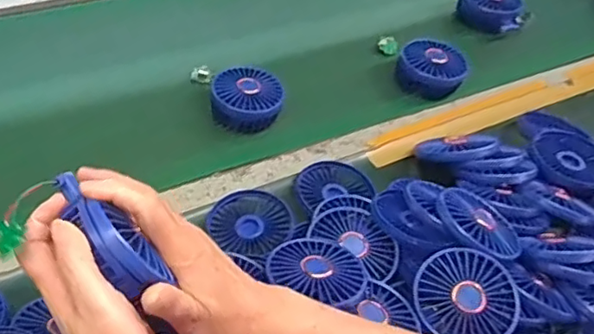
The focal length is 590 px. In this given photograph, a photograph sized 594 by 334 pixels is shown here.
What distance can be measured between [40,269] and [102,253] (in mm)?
44

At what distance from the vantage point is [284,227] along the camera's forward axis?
601 mm

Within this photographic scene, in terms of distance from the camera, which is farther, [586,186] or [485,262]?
[586,186]

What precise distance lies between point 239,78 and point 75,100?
0.686ft

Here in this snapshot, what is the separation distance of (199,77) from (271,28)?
250mm

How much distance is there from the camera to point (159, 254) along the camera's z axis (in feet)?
1.207

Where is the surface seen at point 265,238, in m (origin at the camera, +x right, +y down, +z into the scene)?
(-0.033, 0.072, 0.594)

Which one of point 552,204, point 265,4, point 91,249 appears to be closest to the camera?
point 91,249

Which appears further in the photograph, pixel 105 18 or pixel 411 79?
pixel 411 79

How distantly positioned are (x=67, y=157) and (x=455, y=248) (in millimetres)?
458

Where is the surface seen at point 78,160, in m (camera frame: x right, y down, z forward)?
(-0.278, -0.010, 0.715)

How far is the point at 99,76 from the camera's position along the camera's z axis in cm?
72.2

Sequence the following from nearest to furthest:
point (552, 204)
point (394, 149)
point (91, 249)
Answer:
point (91, 249) → point (552, 204) → point (394, 149)

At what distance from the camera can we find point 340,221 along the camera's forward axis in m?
0.605

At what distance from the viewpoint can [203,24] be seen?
0.832 metres

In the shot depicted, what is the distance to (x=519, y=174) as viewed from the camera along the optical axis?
68.6cm

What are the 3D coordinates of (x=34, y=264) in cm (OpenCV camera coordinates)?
(-16.4, 6.1, 34.3)

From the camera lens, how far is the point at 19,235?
1.104 feet

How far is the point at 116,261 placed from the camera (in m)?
0.339

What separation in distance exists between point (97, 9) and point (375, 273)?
45.6cm

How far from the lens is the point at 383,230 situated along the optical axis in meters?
0.597

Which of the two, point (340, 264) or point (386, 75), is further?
point (386, 75)

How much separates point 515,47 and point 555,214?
0.493 metres
